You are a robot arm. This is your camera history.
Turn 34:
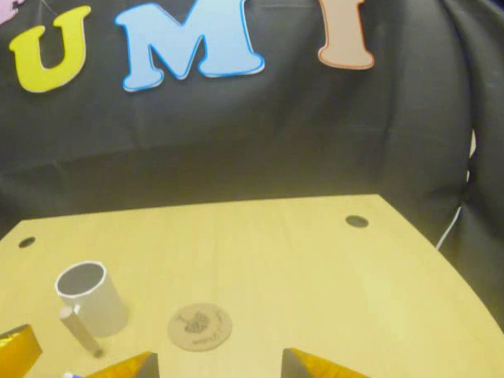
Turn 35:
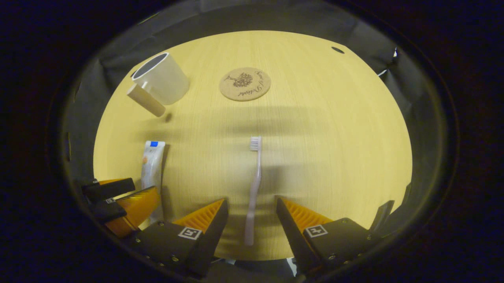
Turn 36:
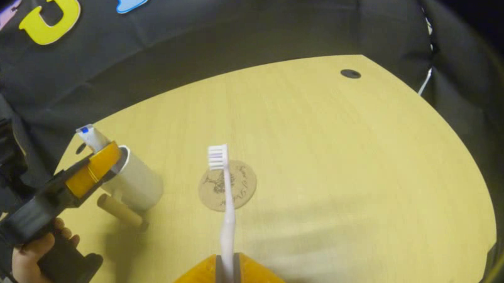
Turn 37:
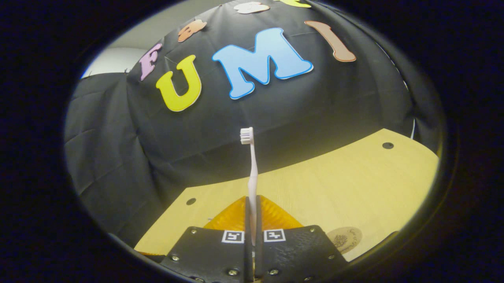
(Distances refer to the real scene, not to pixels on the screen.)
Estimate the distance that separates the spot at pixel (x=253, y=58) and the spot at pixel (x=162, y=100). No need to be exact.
Approximately 532 mm.
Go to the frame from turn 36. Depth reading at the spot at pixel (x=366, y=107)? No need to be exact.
Its depth is about 381 mm.
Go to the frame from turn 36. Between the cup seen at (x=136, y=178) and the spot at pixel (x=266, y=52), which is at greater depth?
The spot at pixel (x=266, y=52) lies farther out.
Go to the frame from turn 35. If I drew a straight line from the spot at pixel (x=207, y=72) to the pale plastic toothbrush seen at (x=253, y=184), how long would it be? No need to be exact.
Close to 266 mm.
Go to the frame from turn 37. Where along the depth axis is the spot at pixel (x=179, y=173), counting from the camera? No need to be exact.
Its depth is about 671 mm.
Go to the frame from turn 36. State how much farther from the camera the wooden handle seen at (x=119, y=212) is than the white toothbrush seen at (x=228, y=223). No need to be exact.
That's about 71 mm.
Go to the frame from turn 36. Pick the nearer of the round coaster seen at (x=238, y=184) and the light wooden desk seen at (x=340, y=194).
The closer one is the light wooden desk.
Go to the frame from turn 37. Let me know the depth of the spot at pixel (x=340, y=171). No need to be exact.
It's roughly 330 mm from the lens.
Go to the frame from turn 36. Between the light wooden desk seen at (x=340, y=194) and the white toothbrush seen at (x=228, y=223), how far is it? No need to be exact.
It's about 189 mm.
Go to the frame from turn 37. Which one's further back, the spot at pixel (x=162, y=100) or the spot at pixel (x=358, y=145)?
I think the spot at pixel (x=162, y=100).
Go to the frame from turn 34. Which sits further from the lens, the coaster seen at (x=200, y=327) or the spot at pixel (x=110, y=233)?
Farther: the spot at pixel (x=110, y=233)
